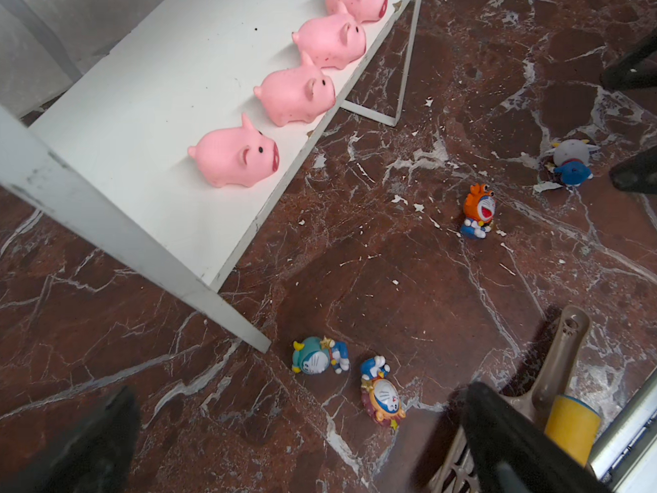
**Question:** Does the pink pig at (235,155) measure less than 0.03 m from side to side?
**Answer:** No.

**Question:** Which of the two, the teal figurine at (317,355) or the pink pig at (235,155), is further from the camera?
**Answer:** That would be the teal figurine.

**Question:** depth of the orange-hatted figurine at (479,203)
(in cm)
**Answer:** 32.3 cm or so.

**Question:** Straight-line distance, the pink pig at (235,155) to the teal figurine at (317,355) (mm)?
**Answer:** They're about 181 mm apart.

